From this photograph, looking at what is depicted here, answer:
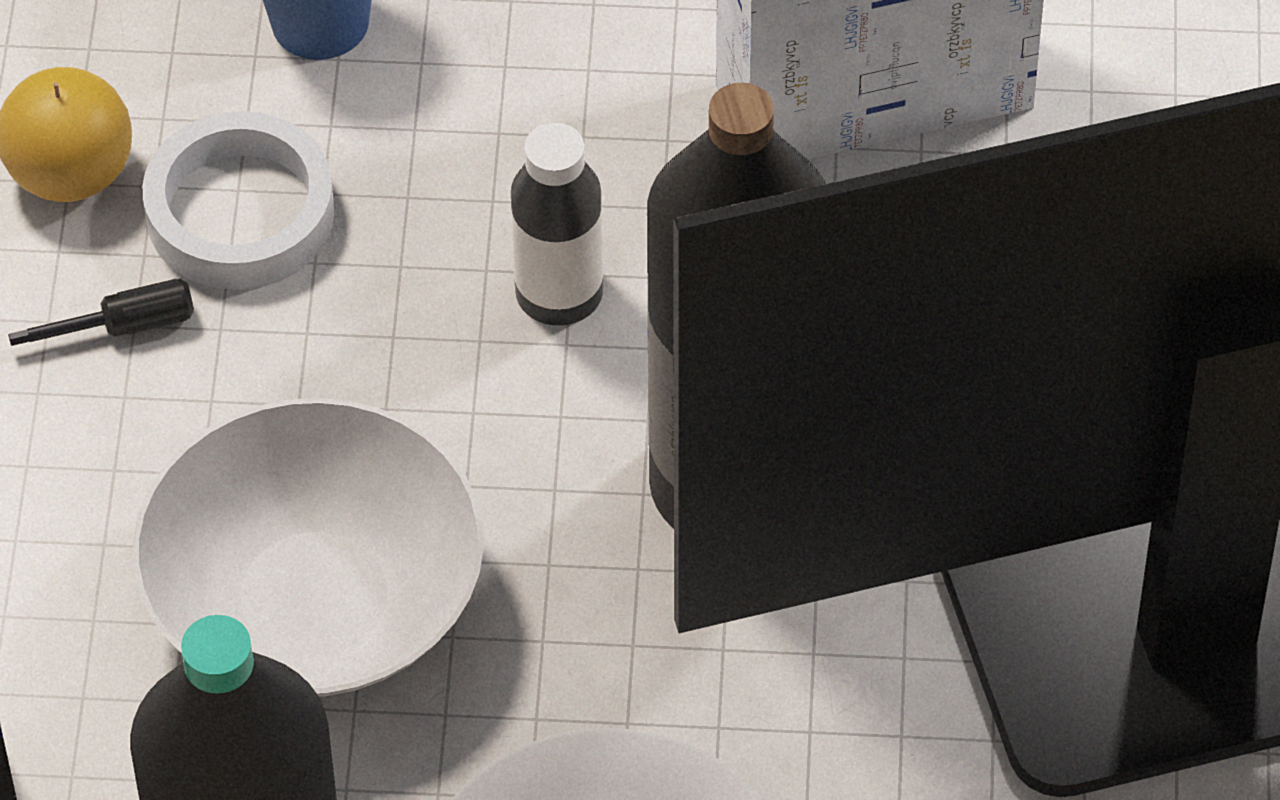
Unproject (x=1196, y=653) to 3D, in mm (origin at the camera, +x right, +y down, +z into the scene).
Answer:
(276, 126, 2523)

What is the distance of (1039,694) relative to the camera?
251.6 cm

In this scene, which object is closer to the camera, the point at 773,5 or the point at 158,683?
the point at 158,683

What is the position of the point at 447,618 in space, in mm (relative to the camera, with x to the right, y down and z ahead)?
(-95, 108, 2509)

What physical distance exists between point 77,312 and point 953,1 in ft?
1.590

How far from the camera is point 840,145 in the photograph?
2.712 m

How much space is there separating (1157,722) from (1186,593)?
0.245ft

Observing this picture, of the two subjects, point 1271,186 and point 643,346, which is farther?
point 643,346

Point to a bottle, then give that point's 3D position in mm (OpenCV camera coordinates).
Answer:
(557,228), at (-42, -87, 2584)

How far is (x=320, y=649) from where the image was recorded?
8.335 ft

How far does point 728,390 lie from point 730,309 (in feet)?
0.205

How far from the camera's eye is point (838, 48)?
8.664ft

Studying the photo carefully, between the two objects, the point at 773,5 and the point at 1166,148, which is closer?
the point at 1166,148

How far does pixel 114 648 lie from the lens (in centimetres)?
254.6

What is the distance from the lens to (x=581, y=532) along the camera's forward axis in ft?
8.475

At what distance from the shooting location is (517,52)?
2757mm

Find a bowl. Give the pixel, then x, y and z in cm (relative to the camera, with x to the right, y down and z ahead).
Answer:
(313, 538), at (-16.5, 7.0, 257.7)

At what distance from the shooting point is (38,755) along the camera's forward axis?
2.512m

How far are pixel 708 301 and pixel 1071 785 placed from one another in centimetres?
40.7
